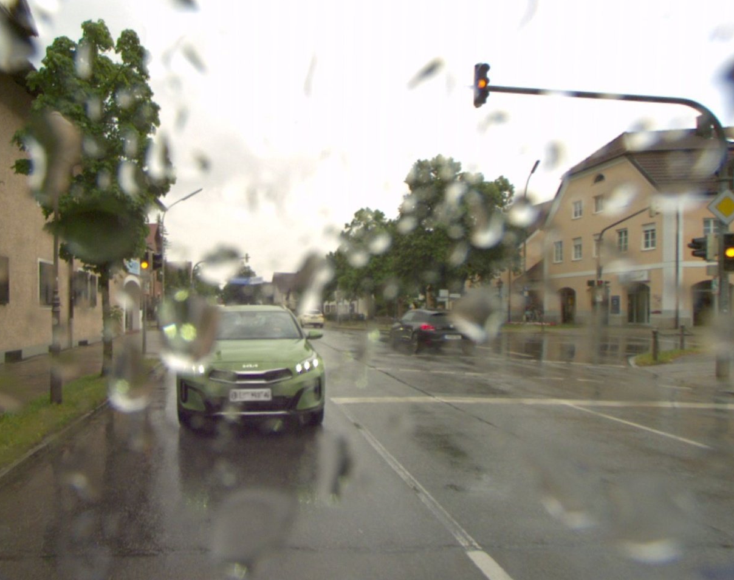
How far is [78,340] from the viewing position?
16772 mm

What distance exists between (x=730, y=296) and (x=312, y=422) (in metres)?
39.0

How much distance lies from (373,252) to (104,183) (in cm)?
5232

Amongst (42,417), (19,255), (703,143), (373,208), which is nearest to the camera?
(42,417)

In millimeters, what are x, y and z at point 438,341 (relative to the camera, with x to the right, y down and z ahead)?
(1750, 1474, 16329)

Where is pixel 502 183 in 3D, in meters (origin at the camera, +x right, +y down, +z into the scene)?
(9.51, -8.03, 46.33)

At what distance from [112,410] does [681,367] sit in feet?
49.0

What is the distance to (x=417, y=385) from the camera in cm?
1155

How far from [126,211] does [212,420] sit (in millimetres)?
4845

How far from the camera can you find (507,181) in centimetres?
4610

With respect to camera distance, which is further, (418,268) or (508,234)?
(418,268)

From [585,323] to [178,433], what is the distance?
42.6 meters

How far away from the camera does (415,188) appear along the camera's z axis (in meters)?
45.4

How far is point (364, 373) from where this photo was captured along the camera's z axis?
42.9ft

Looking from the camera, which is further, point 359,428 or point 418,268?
point 418,268

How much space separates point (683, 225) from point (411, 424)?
1384 inches

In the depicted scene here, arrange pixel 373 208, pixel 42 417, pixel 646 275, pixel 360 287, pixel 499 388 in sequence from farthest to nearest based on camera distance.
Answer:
pixel 373 208 > pixel 360 287 > pixel 646 275 > pixel 499 388 > pixel 42 417

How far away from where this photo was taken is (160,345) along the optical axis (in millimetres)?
19148

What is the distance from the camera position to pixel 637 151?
41119mm

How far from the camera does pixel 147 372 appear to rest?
11.5 meters

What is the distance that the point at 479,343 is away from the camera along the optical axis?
16.7 m

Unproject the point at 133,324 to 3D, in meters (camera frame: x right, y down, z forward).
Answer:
(-11.87, 1.73, 25.92)

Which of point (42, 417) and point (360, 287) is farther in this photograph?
point (360, 287)
